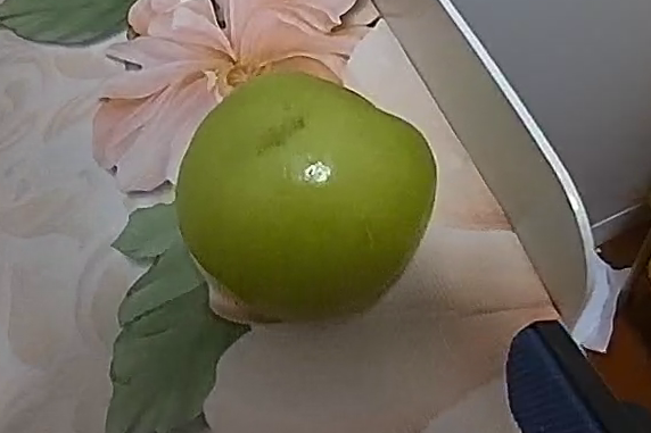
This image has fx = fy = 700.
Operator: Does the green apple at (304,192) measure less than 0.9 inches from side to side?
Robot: no
